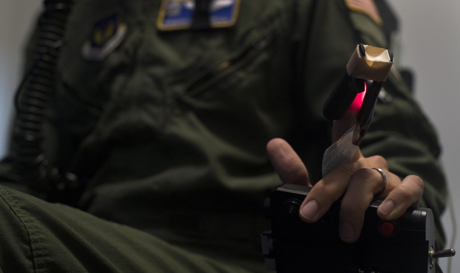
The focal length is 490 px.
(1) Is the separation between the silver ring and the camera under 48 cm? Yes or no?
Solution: yes
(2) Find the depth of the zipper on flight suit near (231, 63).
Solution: 57 cm
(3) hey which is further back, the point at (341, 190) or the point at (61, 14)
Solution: the point at (61, 14)
